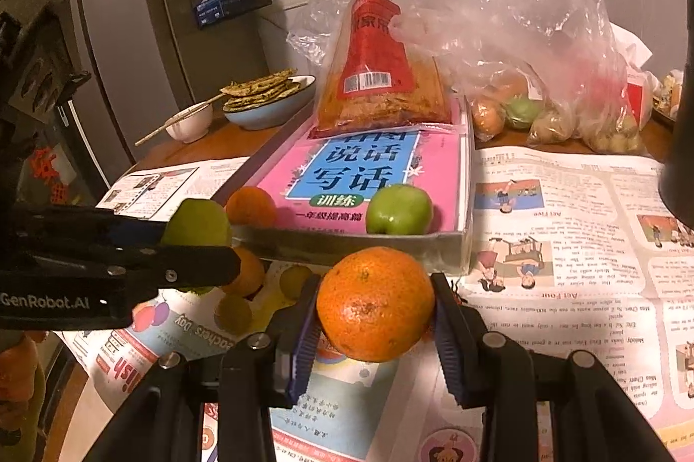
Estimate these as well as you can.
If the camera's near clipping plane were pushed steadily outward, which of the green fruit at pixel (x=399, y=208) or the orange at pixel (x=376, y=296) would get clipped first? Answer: the orange
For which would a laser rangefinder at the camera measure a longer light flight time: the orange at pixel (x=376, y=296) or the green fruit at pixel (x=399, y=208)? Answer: the green fruit
